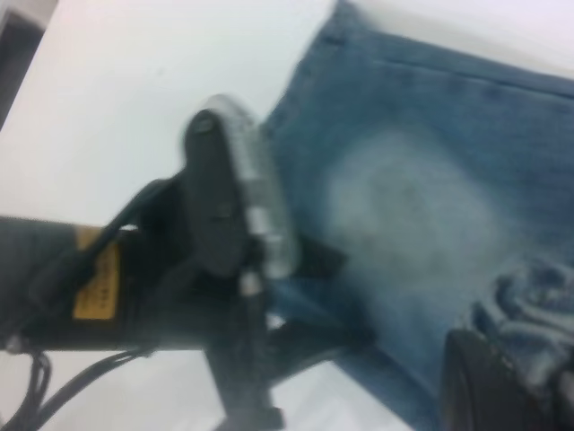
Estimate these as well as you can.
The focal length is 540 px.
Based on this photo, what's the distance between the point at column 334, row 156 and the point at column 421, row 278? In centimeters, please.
About 11.1 cm, straight-line.
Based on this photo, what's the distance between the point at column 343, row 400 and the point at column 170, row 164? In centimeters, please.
About 27.4 cm, straight-line.
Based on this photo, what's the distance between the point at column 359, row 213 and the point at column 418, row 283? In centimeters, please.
About 6.4 cm, straight-line.
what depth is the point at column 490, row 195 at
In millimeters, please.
300 mm, roughly.
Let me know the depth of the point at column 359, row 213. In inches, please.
Around 14.0 in.
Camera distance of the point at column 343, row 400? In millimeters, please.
Somewhere near 327 mm.
